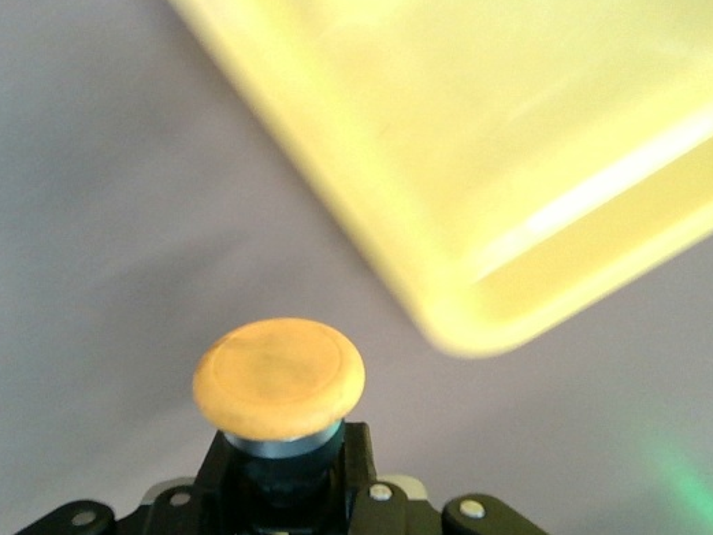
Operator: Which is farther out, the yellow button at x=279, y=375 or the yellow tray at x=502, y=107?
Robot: The yellow tray is farther.
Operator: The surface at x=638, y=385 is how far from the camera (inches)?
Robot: Depth: 13.6 in.
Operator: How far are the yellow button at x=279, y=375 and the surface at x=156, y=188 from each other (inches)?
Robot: Roughly 4.5 in.
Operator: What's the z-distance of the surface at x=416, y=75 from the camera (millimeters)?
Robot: 199 mm from the camera.
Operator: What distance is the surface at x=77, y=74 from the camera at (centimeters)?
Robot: It's about 16.9 cm away.
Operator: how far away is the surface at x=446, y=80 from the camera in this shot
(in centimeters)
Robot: Approximately 20.2 cm.
